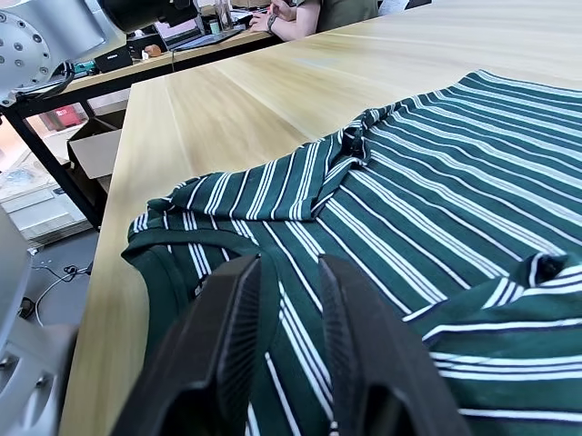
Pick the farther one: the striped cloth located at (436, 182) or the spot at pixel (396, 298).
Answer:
the striped cloth located at (436, 182)
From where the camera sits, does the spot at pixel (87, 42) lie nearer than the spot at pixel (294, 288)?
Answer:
no
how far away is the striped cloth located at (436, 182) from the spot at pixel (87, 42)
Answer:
31.0 centimeters
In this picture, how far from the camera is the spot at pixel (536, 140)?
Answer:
22.6 centimeters
